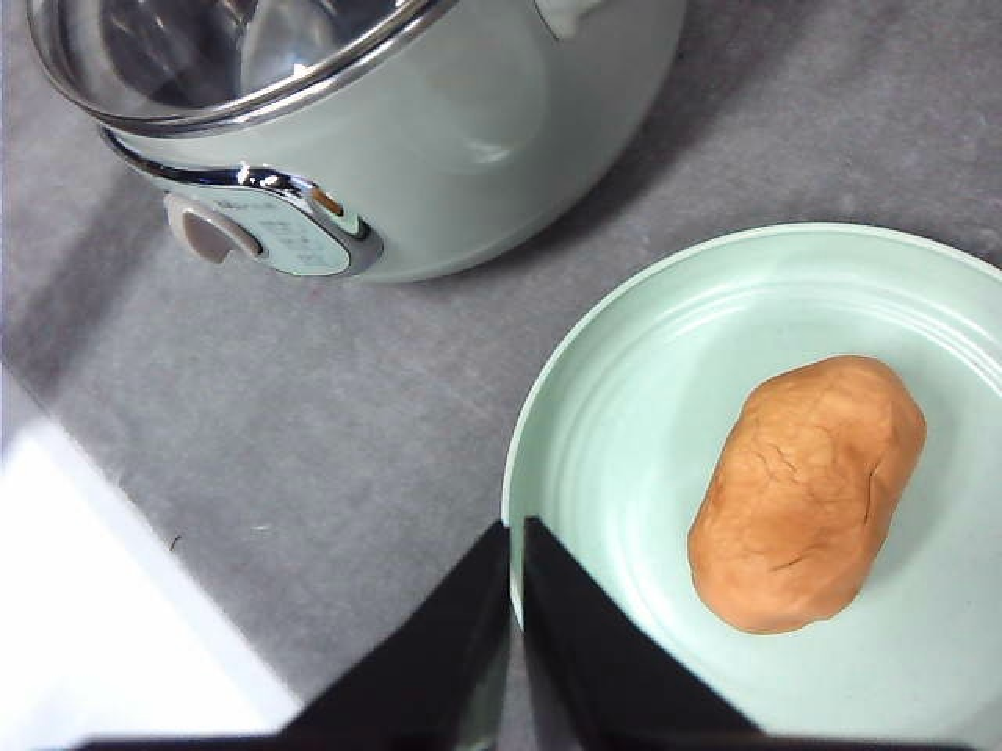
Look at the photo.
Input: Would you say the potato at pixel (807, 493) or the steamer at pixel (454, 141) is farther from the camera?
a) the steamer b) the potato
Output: a)
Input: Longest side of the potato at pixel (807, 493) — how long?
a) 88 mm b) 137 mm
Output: a)
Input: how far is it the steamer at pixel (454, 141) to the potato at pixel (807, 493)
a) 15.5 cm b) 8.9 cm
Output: a)
